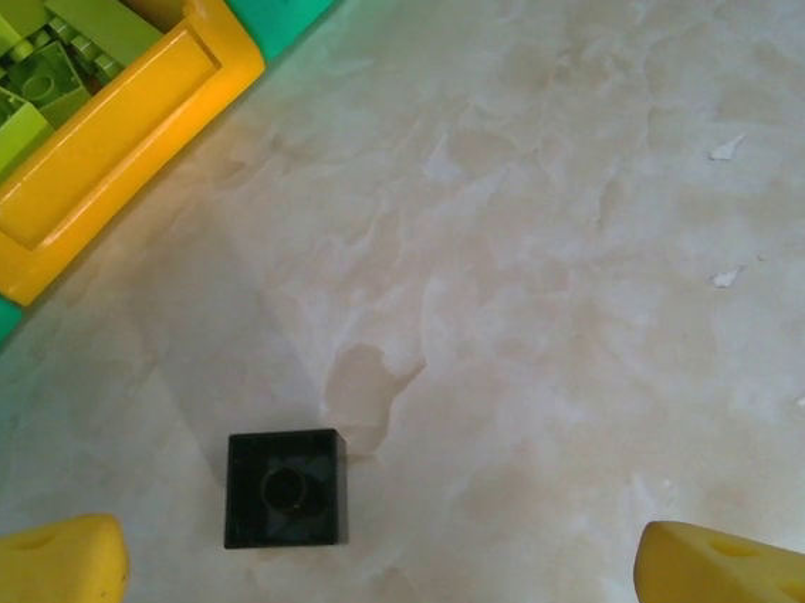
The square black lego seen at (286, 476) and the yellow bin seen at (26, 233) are 4 in apart.
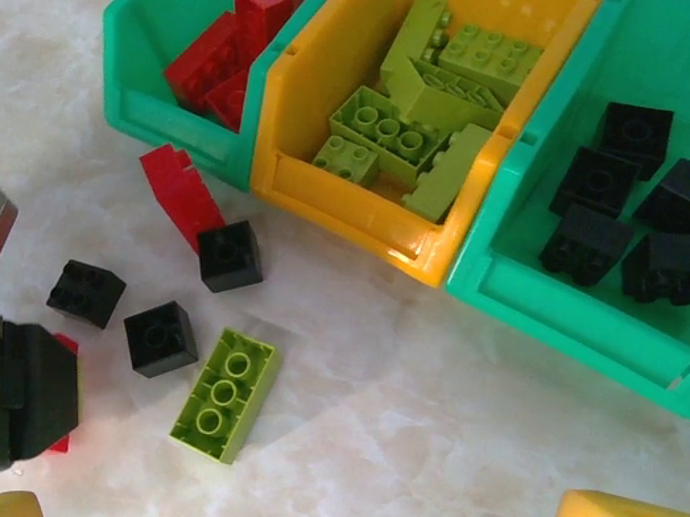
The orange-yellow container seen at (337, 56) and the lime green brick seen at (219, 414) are 8 in apart.
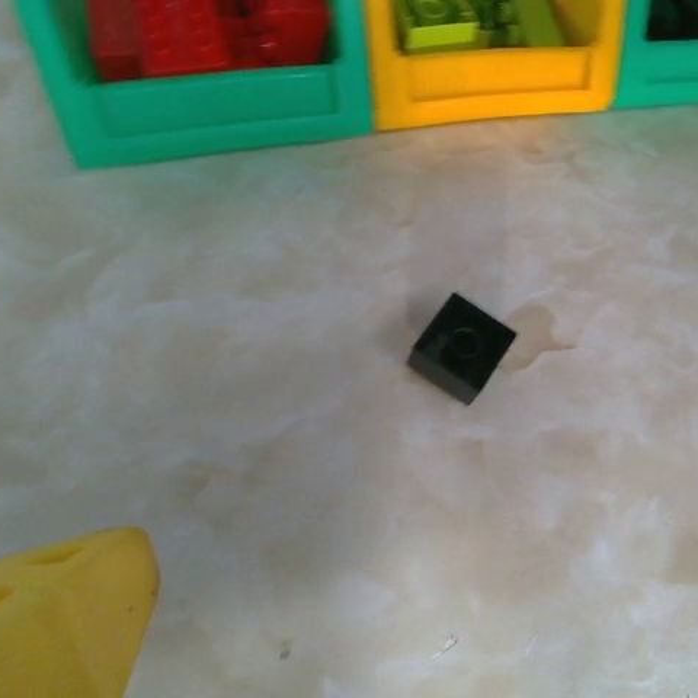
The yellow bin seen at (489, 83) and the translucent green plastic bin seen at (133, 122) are 6 in apart.
